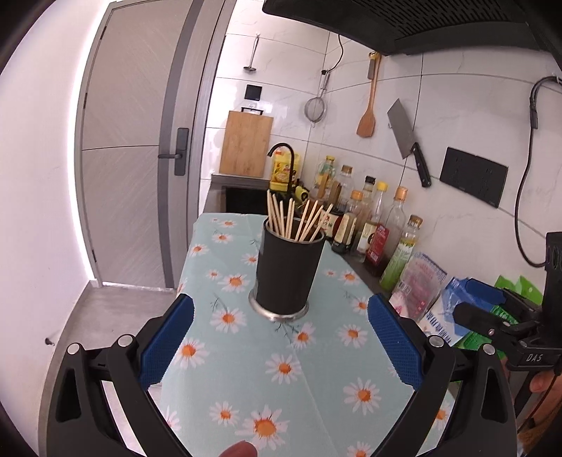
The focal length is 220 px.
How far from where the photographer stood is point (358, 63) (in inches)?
26.67

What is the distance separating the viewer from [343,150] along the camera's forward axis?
2.758 feet

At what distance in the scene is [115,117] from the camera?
84.4 cm

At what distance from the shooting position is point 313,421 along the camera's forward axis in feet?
0.674

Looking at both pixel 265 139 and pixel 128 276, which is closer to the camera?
pixel 265 139

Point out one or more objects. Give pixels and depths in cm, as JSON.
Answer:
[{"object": "daisy-print tablecloth", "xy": [263, 369], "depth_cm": 27.6}, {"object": "black utensil holder", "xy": [288, 271], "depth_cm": 33.5}]

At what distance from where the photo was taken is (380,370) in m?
0.290

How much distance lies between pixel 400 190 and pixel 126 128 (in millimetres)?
1379

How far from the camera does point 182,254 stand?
1366 mm

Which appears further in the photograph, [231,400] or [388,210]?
[388,210]

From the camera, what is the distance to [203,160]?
112.5 cm

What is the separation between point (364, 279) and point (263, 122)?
3.177 feet

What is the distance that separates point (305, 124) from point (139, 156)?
3.291 feet

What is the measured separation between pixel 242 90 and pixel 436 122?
0.983 meters

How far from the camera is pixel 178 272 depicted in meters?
1.424

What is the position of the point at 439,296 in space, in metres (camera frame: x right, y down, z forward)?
(0.316, 0.123, 0.341)

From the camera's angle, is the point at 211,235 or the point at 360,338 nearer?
the point at 360,338

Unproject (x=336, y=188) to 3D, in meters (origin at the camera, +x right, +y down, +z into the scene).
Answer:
(0.170, -0.147, 0.662)
